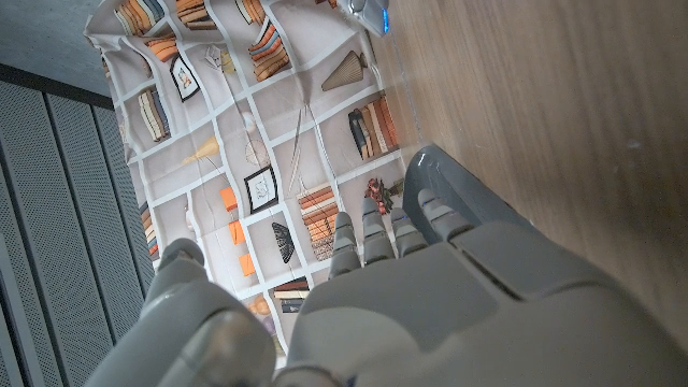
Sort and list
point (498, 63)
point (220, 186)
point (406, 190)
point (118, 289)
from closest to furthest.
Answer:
1. point (498, 63)
2. point (406, 190)
3. point (220, 186)
4. point (118, 289)

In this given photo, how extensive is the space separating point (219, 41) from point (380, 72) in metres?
0.495

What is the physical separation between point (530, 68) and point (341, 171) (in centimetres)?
55.2

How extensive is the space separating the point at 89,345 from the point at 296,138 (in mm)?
1327

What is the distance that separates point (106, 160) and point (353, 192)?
1.566 metres

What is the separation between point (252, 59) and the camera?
69.5 cm

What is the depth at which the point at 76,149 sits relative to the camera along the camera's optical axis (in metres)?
1.250

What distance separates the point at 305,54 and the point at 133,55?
607 millimetres

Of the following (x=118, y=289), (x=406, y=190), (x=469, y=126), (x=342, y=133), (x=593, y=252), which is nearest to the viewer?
(x=593, y=252)

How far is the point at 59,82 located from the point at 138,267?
0.989 meters

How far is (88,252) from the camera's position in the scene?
1174 millimetres

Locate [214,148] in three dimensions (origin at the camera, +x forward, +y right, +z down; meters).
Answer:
(0.730, -0.379, -0.143)

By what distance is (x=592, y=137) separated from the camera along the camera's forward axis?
0.091 metres

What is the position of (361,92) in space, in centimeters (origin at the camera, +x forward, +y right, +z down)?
(63.8, 6.1, -26.2)

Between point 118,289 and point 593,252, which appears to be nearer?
point 593,252

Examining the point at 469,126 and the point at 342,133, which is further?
the point at 342,133

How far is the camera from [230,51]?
2.310 feet

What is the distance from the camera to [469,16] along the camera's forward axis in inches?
5.87

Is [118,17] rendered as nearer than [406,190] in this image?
No

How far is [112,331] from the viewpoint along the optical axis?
1168mm

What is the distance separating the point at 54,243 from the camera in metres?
1.068

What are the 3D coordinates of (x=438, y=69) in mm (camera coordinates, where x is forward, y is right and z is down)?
(224, 93, -112)

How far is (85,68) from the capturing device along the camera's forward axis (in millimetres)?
1244
